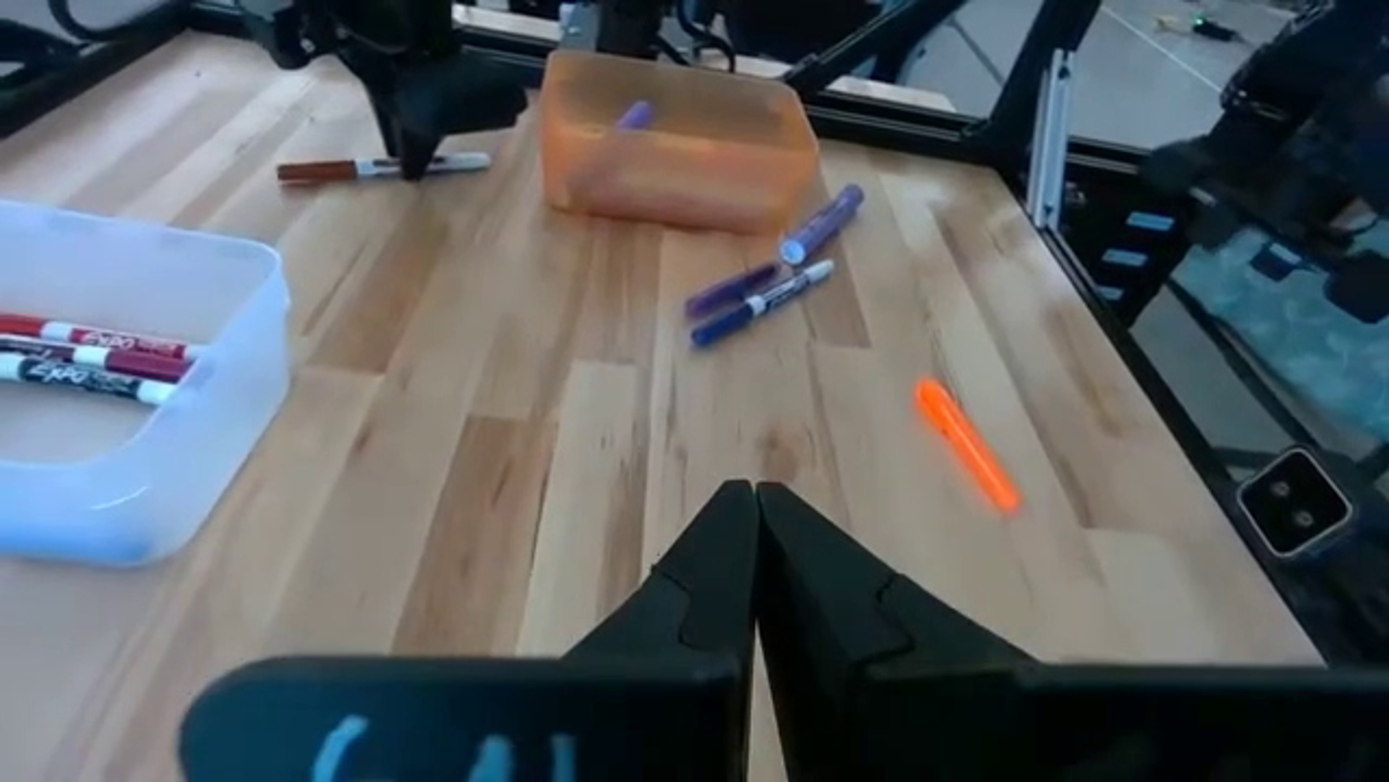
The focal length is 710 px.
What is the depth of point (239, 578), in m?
0.259
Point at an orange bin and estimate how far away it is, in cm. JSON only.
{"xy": [710, 170], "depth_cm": 46.5}
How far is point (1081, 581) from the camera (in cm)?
33.0
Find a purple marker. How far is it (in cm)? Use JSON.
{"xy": [827, 220], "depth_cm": 51.2}
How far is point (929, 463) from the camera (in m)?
0.368
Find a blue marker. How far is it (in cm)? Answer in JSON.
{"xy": [784, 292], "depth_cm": 44.5}
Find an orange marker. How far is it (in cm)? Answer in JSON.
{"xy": [938, 405], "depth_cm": 39.0}
